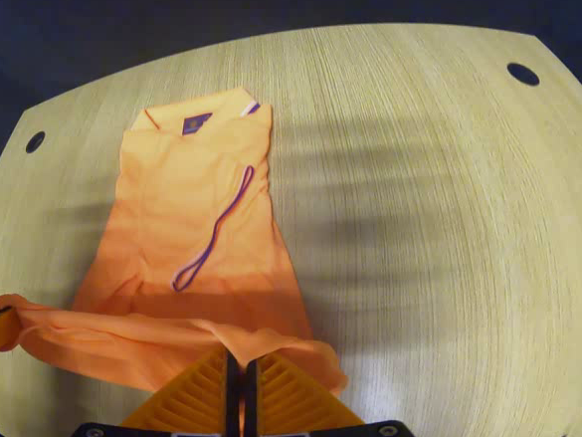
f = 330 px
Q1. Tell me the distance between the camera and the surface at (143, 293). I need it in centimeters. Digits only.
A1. 26.8

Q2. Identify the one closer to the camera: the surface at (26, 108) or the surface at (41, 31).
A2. surface at (41, 31)

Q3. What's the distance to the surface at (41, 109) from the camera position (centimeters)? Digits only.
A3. 49.5

